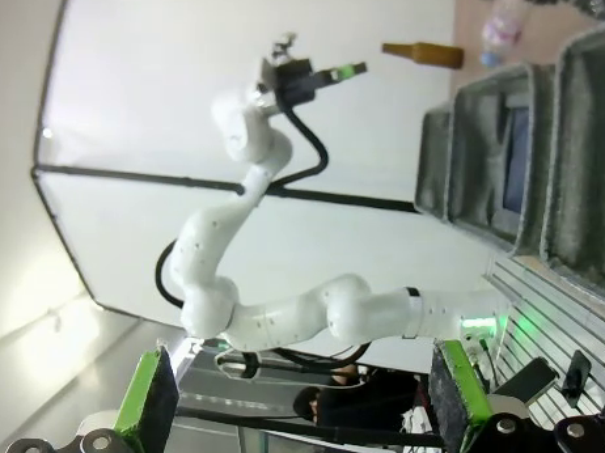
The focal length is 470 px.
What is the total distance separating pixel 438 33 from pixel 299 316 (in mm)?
1044

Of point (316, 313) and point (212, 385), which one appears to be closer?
point (316, 313)

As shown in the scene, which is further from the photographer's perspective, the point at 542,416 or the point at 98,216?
the point at 98,216

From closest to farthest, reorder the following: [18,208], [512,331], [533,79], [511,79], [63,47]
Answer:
1. [533,79]
2. [511,79]
3. [512,331]
4. [63,47]
5. [18,208]

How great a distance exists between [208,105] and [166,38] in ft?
0.941

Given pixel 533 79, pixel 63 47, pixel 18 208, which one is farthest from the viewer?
pixel 18 208

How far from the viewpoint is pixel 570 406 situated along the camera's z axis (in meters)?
0.642

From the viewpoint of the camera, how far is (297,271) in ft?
5.540

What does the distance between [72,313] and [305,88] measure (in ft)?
6.917

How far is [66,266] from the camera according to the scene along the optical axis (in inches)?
93.01

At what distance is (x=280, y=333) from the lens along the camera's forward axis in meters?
1.024

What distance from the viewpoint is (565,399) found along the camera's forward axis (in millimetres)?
667

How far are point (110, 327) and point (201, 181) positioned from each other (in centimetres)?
181.5

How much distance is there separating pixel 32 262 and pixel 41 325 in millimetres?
342

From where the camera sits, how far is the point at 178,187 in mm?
1584

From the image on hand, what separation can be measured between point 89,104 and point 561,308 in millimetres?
1563

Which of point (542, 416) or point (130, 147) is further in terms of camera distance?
point (130, 147)

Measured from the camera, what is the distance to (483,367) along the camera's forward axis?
996 millimetres

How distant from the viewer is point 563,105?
15.66 inches

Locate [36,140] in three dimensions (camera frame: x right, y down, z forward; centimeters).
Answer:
(-100.0, -32.1, 159.3)

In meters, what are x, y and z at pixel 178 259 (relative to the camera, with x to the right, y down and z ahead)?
(-0.246, 0.067, 0.934)

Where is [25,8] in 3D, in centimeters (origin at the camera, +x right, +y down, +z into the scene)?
(-119.6, -94.6, 168.5)

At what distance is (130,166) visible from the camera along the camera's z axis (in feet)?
5.210
